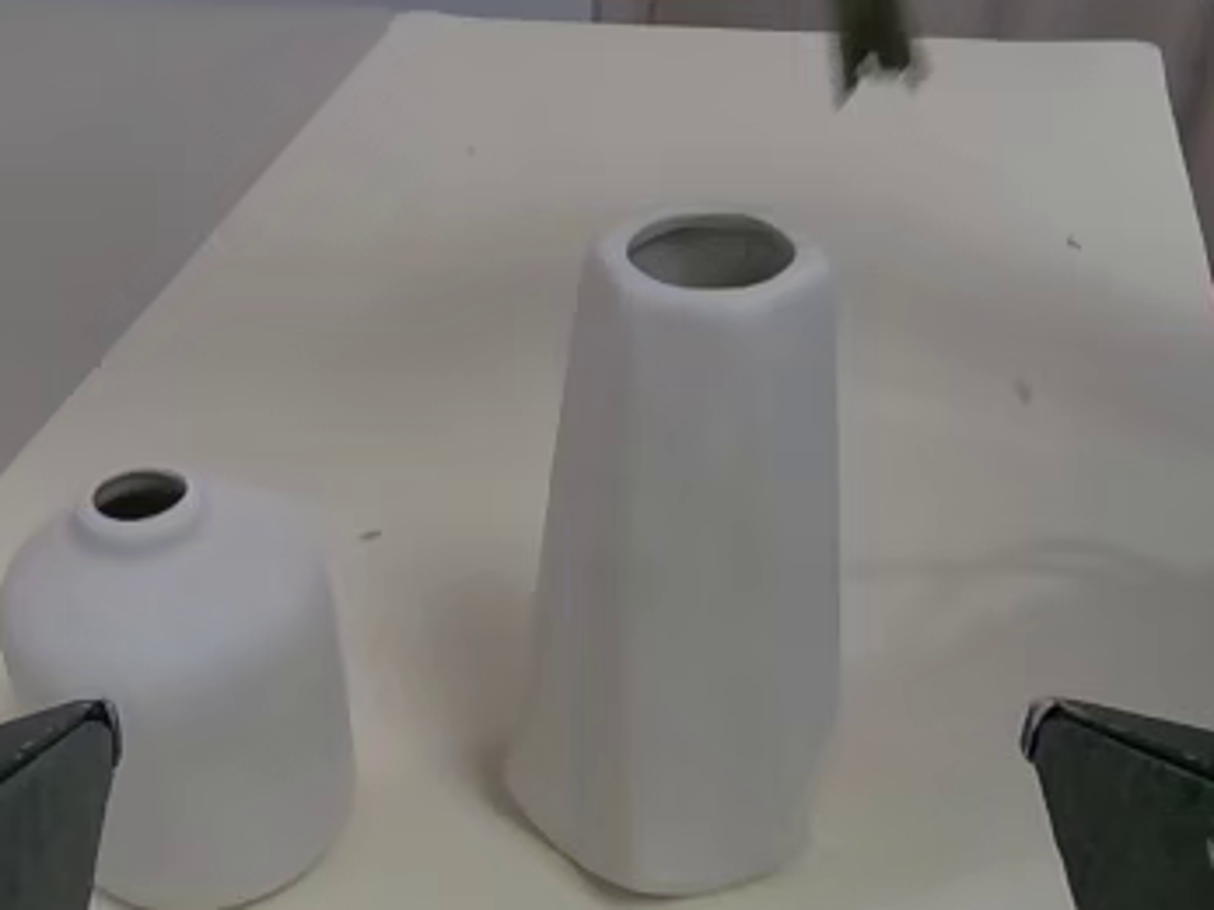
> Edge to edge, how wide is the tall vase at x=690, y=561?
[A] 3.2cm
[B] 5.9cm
B
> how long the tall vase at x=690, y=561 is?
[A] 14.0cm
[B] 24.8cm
A
